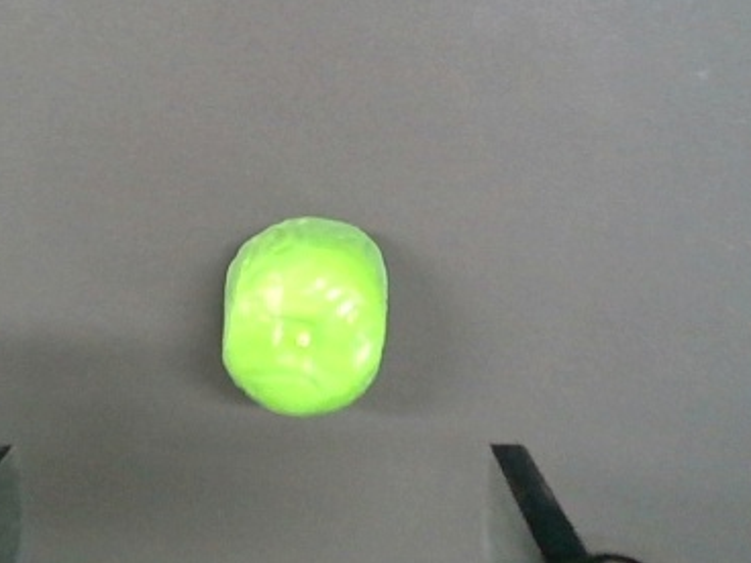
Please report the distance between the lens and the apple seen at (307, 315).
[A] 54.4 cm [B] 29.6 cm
[B]

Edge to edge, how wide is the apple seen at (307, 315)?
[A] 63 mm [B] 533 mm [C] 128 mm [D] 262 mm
[A]

